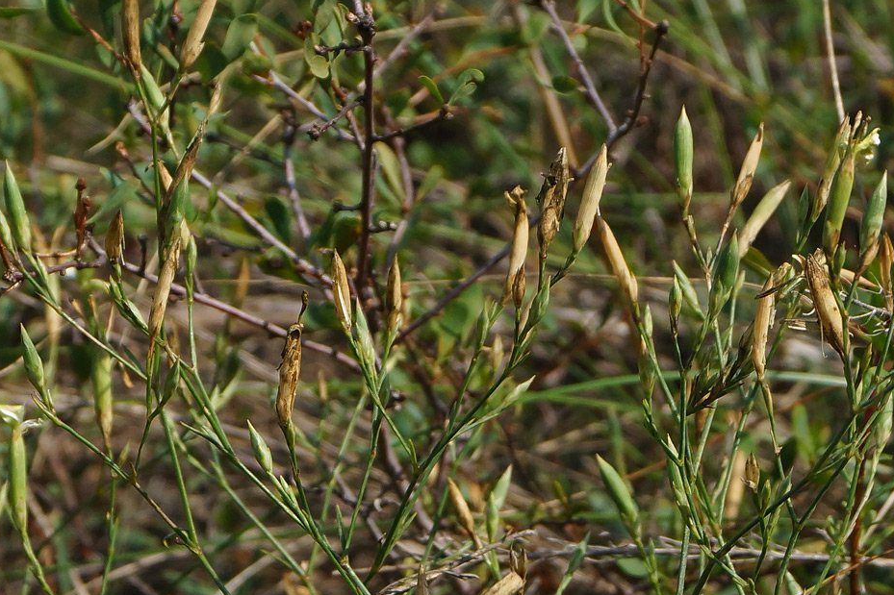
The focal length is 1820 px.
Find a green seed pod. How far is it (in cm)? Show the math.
Pixel: (17, 480)
Edges: (15, 422), (24, 538)
Size in the image = √((24 - 15)² + (538 - 422)²) = 116 px
True size ≈ 2.4 cm
Distance from the camera = focal length × true size / size in the image = 1820 × 2.4 / 116 = 37.7 cm
